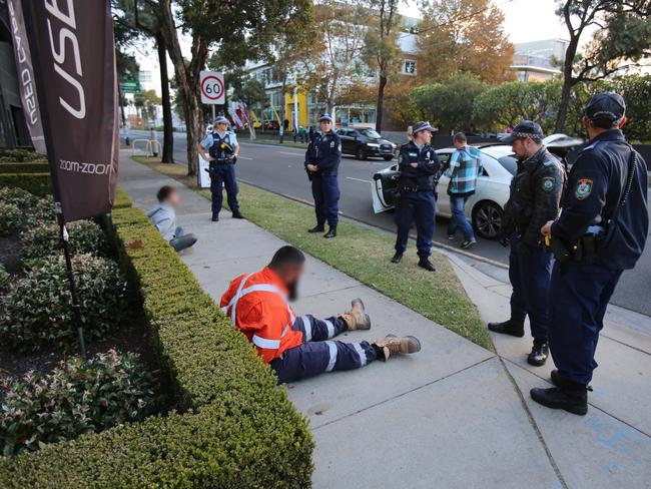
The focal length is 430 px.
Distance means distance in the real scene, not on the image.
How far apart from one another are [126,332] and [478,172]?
19.0 ft

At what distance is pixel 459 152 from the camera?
6777mm

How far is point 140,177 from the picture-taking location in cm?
1416

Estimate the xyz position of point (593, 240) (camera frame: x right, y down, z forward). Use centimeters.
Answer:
(157, -2, 254)

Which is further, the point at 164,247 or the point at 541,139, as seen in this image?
the point at 164,247

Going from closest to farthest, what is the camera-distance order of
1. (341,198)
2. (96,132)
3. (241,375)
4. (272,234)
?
(241,375), (96,132), (272,234), (341,198)

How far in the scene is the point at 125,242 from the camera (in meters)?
4.51

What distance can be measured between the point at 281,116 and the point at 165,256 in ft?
198

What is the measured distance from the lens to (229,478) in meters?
1.62

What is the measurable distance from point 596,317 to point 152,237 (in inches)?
162

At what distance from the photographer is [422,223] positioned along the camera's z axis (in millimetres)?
5355

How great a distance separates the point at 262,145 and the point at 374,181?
29410 millimetres

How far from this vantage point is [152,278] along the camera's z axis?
3523mm

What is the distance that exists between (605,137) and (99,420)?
10.6 feet

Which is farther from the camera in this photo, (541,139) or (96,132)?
(541,139)

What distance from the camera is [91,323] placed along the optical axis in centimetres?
371

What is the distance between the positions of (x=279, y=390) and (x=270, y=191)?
10.2 metres

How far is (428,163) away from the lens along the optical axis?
5195 millimetres

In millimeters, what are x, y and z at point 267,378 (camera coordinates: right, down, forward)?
(-289, 672, 2176)

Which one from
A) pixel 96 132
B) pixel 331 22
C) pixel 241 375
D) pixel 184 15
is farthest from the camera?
pixel 331 22

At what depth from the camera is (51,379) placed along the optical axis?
2.38 metres

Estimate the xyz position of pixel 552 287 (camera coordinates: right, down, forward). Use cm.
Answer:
(147, 28, 280)

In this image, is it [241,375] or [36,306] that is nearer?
[241,375]
